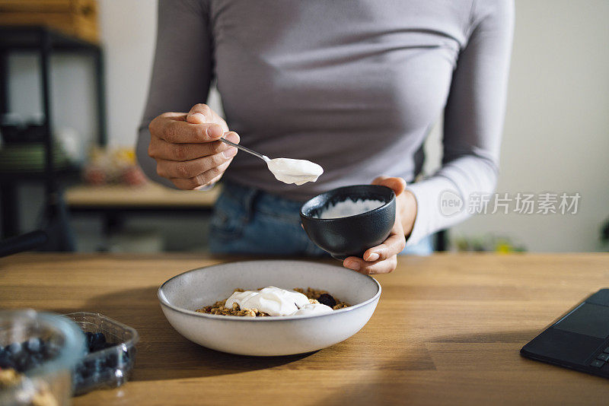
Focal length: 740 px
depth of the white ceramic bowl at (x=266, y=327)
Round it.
Roughly 68 centimetres.
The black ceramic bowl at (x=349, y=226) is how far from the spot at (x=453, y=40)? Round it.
Roughly 44 centimetres.
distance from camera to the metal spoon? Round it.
Roughly 82 centimetres.
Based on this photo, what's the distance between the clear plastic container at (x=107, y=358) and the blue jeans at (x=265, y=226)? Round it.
Roughly 46 centimetres.
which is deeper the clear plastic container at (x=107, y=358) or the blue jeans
The blue jeans.
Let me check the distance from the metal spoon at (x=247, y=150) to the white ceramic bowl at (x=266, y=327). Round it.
Roughly 22 centimetres.
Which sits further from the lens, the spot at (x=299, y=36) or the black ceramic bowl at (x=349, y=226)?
The spot at (x=299, y=36).
